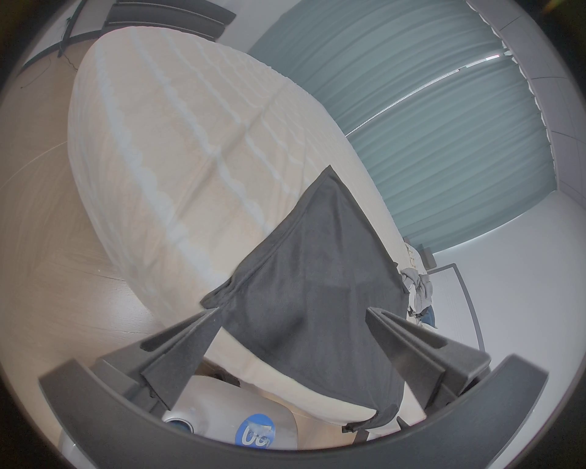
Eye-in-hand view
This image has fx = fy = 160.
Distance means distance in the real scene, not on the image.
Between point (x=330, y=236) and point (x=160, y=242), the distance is nine inches.
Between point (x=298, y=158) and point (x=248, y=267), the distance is nine inches.
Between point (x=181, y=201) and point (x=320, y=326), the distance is seven inches.
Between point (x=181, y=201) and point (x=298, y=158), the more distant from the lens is point (x=298, y=158).
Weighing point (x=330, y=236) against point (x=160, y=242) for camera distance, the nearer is point (x=160, y=242).
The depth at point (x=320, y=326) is six inches.
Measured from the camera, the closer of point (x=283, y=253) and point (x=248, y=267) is point (x=248, y=267).
